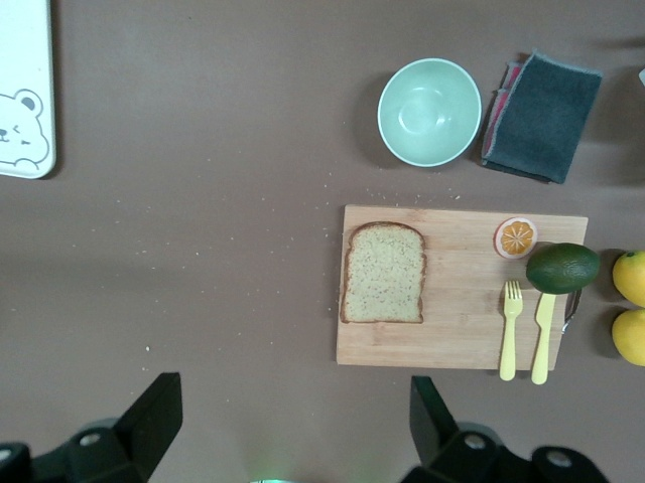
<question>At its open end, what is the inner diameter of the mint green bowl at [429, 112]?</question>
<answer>10.7 cm.</answer>
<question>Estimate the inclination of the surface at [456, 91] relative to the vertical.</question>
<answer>35°.</answer>
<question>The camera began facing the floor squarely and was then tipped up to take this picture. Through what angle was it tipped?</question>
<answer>15°.</answer>
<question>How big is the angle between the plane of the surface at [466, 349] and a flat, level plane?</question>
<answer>1°.</answer>
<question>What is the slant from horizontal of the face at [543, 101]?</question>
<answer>4°.</answer>
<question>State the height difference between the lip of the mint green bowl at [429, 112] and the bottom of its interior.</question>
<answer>4.2 cm.</answer>
